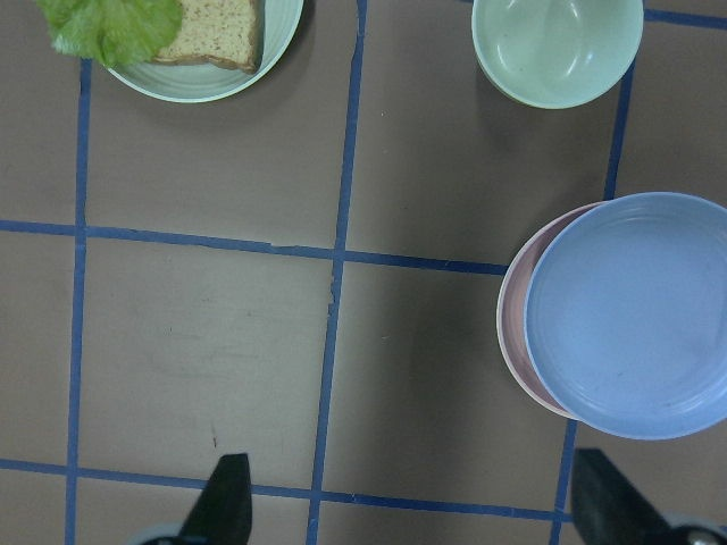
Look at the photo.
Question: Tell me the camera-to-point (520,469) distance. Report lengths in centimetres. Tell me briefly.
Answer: Looks like 52.0cm.

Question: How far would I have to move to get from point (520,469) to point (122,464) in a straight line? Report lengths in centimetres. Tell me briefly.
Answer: Somewhere around 39.5cm.

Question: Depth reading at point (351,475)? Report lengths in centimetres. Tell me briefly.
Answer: The depth is 52.0cm.

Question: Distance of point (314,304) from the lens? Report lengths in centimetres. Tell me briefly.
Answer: About 50.0cm.

